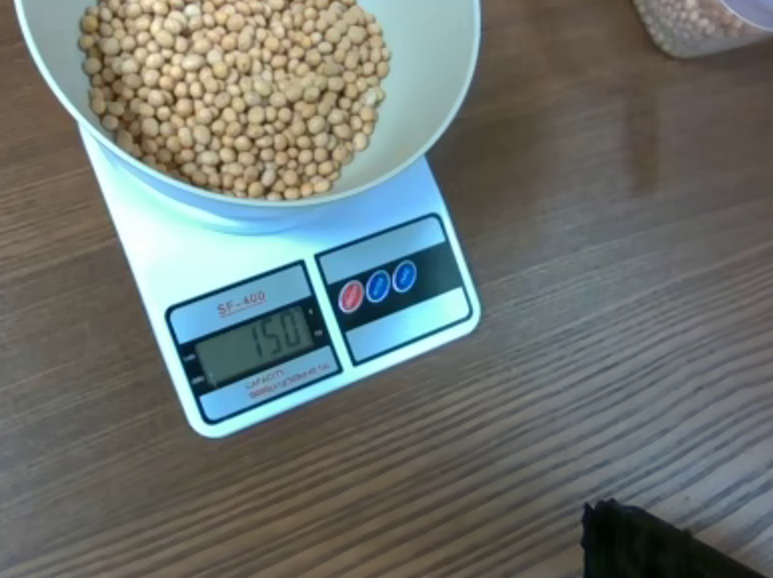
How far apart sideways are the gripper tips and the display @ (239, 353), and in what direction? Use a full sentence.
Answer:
The lateral offset of the display @ (239, 353) from the gripper fingertips is 2.7 centimeters left.
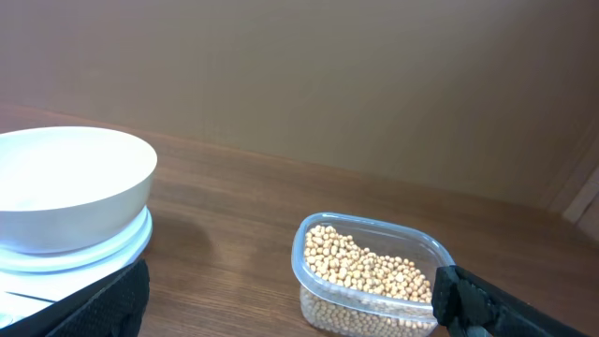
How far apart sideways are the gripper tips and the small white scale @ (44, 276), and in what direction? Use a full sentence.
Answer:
The lateral offset of the small white scale @ (44, 276) from the gripper fingertips is 22.0 centimeters left.
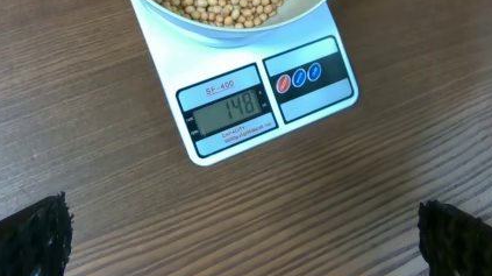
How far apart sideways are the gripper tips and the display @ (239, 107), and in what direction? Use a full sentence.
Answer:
The lateral offset of the display @ (239, 107) from the gripper fingertips is 1.2 centimeters left.
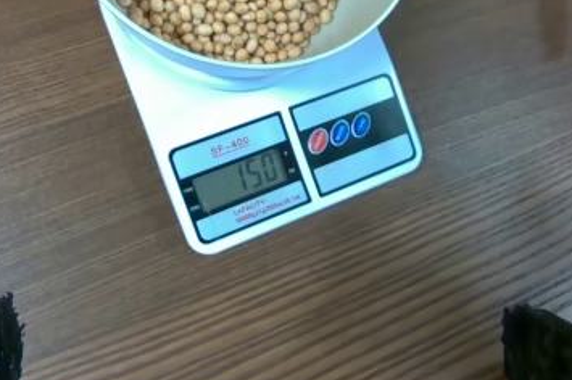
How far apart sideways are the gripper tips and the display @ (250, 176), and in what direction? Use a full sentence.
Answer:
The lateral offset of the display @ (250, 176) from the gripper fingertips is 1.4 centimeters left.
